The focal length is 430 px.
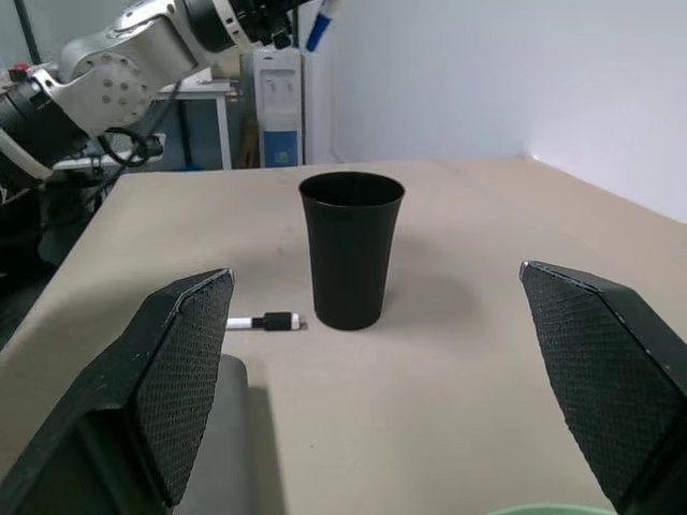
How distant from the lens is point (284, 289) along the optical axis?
1.351ft

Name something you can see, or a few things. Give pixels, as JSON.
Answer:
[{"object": "cup", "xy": [352, 252]}]

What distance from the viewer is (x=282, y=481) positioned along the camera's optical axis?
23.3 centimetres

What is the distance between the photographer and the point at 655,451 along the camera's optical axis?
60 mm

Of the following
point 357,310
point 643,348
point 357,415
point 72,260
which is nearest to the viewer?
point 643,348

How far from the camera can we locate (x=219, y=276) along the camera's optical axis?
0.095 metres

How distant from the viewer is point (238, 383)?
28.7 cm

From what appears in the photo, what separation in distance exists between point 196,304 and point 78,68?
0.294 m

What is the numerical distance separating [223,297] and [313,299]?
0.274 metres

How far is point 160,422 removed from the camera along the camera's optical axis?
63 mm

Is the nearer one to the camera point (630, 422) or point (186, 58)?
point (630, 422)

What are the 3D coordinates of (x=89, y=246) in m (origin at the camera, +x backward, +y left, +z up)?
(-0.490, 0.285, 0.015)

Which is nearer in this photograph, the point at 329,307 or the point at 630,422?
the point at 630,422

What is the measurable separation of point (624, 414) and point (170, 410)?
0.072 m

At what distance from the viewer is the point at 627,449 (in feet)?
0.213

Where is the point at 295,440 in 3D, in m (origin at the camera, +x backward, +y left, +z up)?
(-0.258, 0.023, -0.111)

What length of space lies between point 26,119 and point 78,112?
33 mm

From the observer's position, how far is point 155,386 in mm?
62
